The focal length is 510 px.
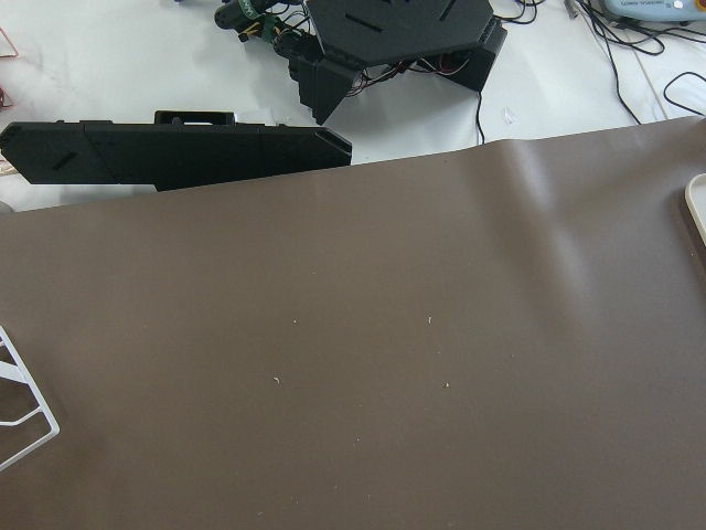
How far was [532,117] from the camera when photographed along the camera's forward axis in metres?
0.804

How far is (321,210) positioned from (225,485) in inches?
12.01

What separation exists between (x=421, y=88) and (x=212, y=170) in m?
0.364

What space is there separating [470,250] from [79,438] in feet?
1.478

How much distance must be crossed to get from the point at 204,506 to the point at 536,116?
707 mm

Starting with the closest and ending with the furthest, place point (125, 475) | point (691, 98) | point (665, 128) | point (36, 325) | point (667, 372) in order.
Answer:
point (125, 475) < point (36, 325) < point (667, 372) < point (665, 128) < point (691, 98)

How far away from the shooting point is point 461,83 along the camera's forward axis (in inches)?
31.68

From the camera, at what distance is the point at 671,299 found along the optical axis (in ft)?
1.975

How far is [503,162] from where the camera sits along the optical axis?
63.8 cm

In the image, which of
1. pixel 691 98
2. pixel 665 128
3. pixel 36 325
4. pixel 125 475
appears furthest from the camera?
pixel 691 98

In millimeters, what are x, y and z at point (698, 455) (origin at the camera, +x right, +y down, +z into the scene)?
(368, 200, 543)

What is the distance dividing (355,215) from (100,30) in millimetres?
517

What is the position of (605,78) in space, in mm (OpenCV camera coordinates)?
(416, -313, 847)

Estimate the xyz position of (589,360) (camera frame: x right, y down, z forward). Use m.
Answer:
(0.261, 0.102, 0.567)

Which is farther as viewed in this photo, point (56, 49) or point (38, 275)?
point (56, 49)

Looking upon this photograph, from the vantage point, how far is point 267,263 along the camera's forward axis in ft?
1.856

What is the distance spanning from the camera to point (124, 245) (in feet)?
1.822

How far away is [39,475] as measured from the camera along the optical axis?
474 mm

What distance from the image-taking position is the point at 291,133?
570 millimetres

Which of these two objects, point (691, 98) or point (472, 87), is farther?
point (691, 98)

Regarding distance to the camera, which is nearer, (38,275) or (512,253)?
(38,275)

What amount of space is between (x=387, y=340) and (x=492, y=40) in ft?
1.431

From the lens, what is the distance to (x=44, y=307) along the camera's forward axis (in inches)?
20.66
